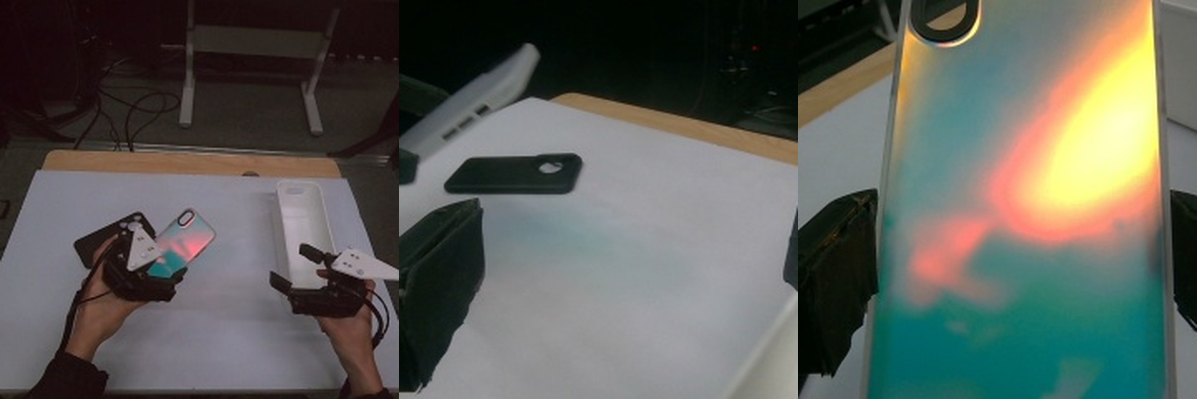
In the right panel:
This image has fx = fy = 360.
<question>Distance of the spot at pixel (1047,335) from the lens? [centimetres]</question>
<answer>I'd say 8.2 centimetres.</answer>
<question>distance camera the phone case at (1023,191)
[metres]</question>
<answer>It's 0.083 metres away.</answer>
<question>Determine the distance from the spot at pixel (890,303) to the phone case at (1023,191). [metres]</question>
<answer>Straight line: 0.039 metres.</answer>
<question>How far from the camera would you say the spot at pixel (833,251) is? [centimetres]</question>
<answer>I'd estimate 6.8 centimetres.</answer>
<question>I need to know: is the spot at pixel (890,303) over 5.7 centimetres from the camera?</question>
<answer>yep</answer>
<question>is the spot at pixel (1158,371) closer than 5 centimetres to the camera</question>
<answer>nope</answer>
